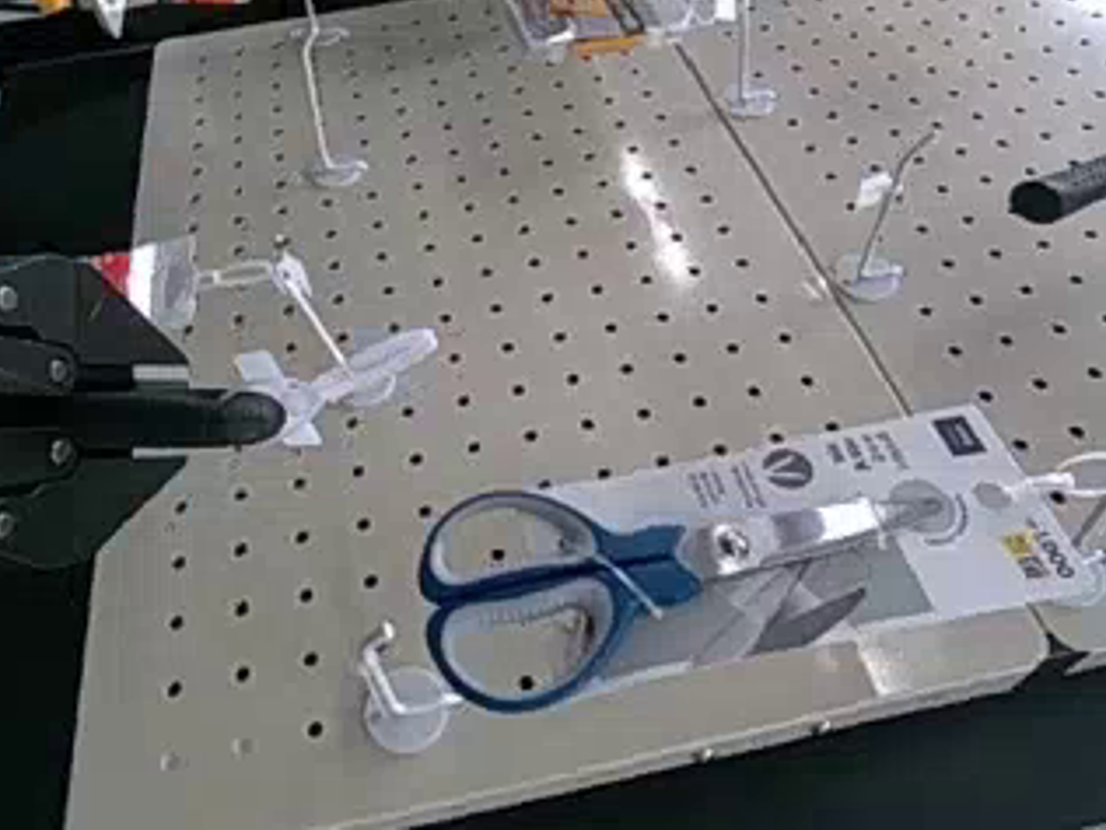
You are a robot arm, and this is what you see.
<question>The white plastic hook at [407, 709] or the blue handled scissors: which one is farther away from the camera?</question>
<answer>the white plastic hook</answer>
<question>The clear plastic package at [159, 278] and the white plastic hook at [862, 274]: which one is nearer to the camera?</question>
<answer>the clear plastic package</answer>
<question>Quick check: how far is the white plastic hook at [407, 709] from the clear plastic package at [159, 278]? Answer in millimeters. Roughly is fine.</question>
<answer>211 mm</answer>
